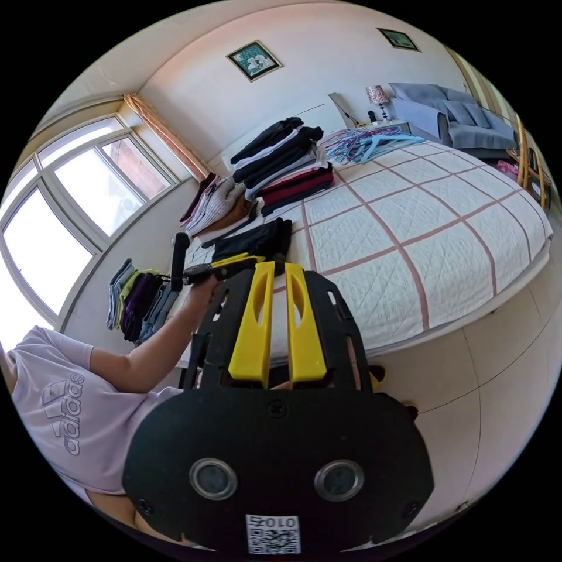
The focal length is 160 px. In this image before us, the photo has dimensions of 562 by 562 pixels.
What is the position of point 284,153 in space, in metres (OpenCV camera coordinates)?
(0.010, -0.455, 0.448)

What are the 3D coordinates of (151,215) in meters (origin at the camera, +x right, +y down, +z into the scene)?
(-1.204, -0.666, 1.145)

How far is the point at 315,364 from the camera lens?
6.4 centimetres

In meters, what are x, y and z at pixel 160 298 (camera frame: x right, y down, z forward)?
(-0.580, 0.050, 0.653)

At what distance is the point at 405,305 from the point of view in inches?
9.26

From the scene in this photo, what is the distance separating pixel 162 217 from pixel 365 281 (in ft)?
5.733

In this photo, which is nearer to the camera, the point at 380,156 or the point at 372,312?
the point at 372,312

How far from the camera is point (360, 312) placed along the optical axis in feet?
0.880

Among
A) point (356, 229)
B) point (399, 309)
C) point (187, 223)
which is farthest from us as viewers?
point (187, 223)

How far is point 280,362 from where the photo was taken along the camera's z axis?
0.355m

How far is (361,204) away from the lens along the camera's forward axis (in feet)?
1.315

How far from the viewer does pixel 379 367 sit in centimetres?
60.2

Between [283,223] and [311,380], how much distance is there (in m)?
0.500

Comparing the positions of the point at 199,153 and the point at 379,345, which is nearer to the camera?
the point at 379,345

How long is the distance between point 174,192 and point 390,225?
2025 millimetres

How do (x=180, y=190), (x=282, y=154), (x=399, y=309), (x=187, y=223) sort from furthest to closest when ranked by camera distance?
(x=180, y=190)
(x=187, y=223)
(x=282, y=154)
(x=399, y=309)

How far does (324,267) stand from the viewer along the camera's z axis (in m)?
0.344

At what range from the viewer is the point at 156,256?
1.134m

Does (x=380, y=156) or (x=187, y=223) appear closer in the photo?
(x=380, y=156)

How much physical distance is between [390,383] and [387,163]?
0.915 m

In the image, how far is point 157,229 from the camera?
1.177 m

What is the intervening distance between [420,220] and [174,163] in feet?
8.334

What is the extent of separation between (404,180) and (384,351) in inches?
20.11
